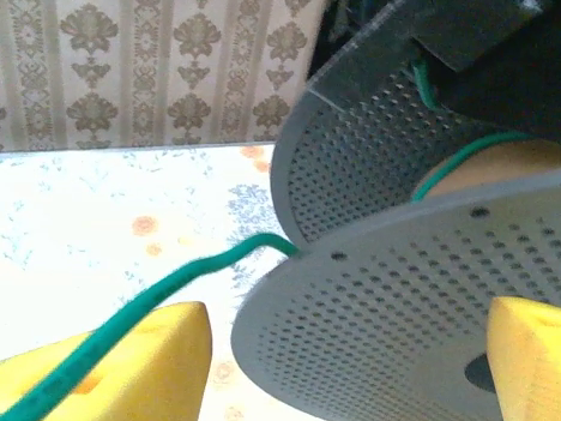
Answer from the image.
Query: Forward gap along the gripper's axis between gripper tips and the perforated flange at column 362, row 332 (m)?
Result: 0.023
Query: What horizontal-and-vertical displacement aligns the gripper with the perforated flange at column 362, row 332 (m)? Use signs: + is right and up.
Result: +0.004, -0.028
